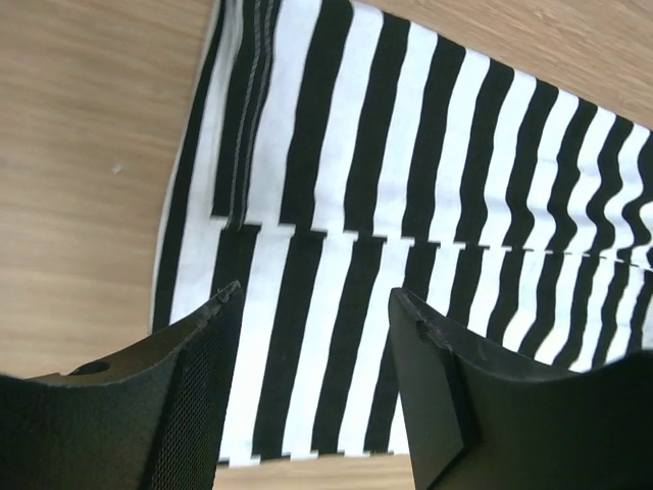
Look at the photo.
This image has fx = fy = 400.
<question>For alignment with the striped cloth seen at <363, 157>, is a rightward move of the end effector required?</question>
<answer>Yep</answer>
<question>What is the projected distance from the fingertips to the striped cloth seen at <363, 157> along the approach direction, in cm? Digits only.</question>
<answer>10.6</answer>
